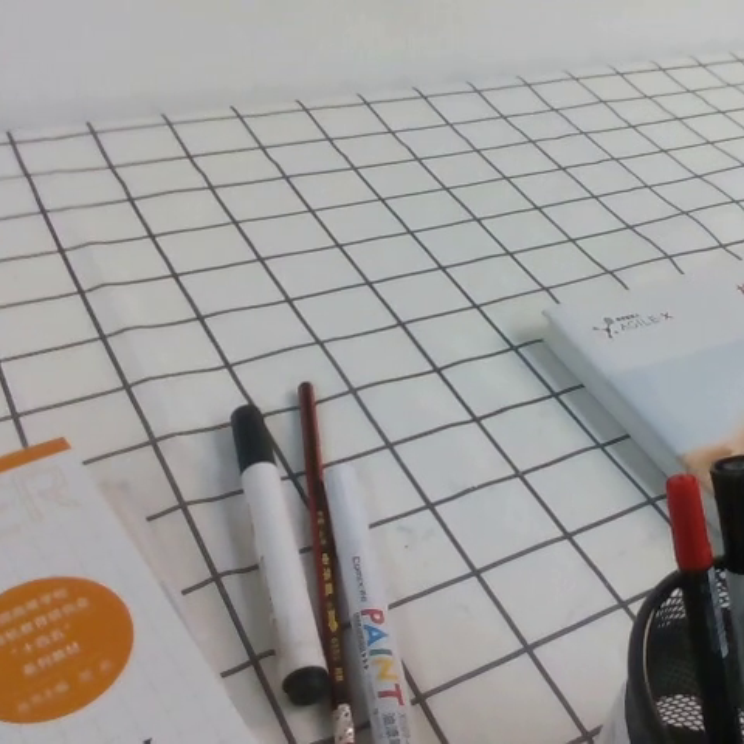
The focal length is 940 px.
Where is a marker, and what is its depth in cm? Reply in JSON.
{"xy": [299, 654], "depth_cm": 32.8}
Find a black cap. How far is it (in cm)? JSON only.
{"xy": [254, 445], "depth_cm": 40.1}
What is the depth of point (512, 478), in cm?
42.9
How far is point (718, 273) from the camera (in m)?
0.56
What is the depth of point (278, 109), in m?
0.67
